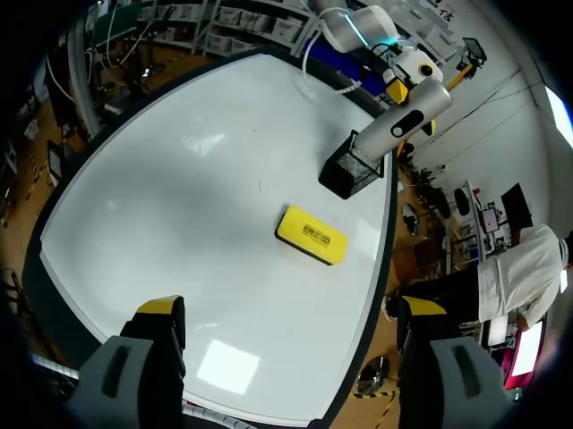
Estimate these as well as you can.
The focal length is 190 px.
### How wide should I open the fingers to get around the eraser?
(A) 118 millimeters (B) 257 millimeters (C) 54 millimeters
(C)

